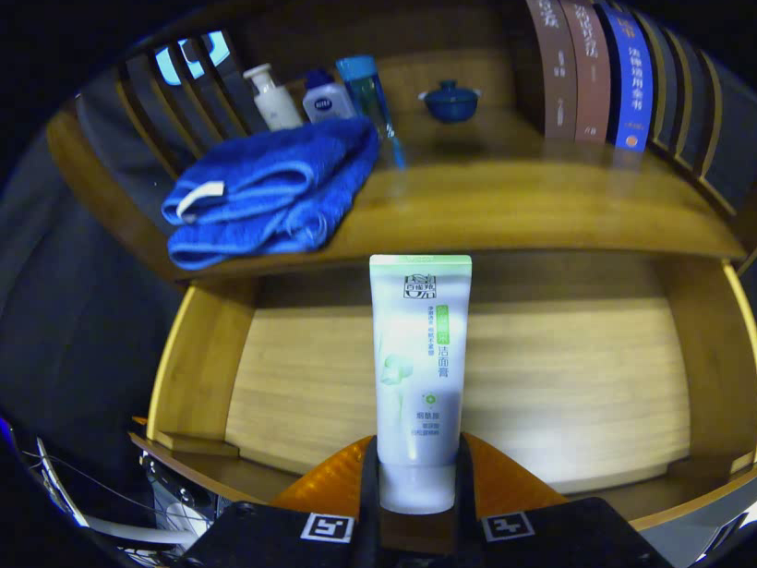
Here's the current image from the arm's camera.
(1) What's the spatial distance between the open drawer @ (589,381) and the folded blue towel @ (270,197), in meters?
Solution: 0.308 meters
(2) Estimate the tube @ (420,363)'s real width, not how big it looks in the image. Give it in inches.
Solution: 1.4 inches
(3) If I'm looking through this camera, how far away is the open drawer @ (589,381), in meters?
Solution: 0.231 meters
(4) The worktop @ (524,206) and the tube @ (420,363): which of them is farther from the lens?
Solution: the worktop
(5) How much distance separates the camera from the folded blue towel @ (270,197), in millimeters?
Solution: 183 millimeters
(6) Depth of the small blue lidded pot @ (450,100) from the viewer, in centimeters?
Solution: 24.2 centimeters
